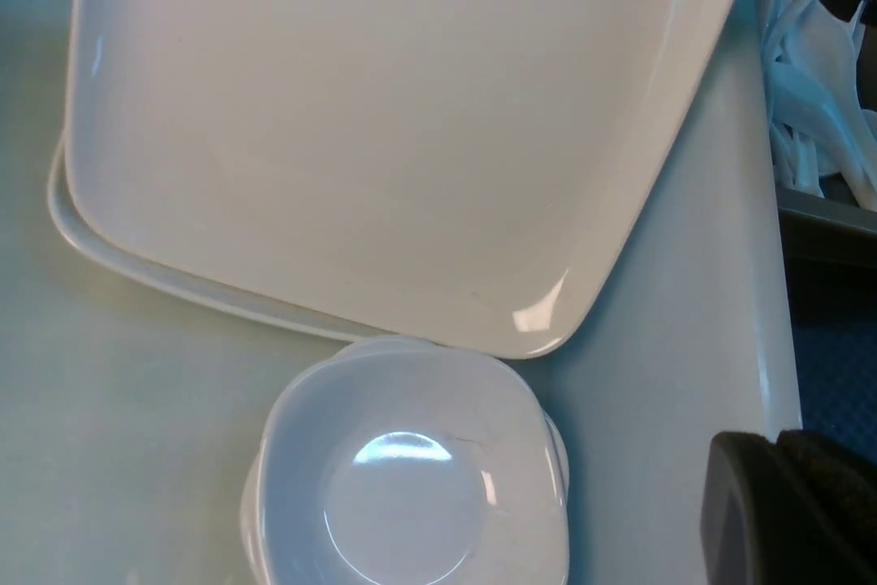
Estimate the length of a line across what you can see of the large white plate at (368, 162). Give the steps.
Real size ≈ 27.8 cm
Edge pixels: (49, 179), (655, 179)
Size in pixels = 655 − 49 = 606 px
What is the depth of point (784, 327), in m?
0.27
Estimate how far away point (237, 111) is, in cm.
37.1
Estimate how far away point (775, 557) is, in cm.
8.7
